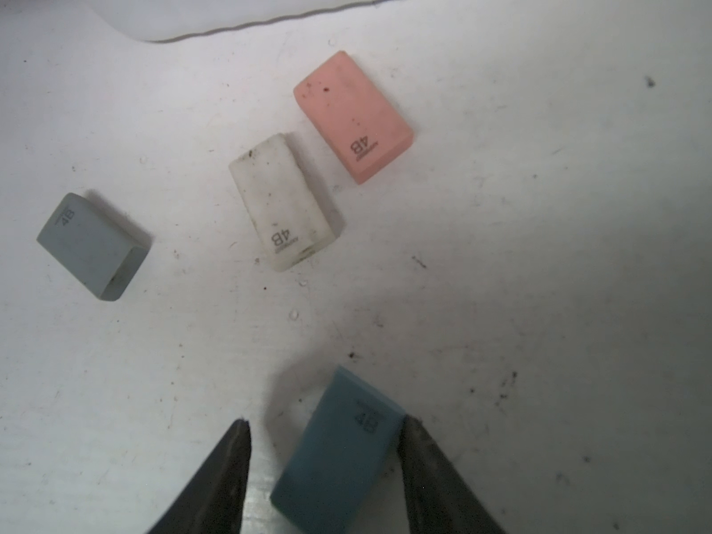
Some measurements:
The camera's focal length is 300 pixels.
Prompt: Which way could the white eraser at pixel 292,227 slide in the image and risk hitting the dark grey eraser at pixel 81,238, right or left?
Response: left

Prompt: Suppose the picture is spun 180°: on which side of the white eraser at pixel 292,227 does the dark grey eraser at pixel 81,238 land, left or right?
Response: right

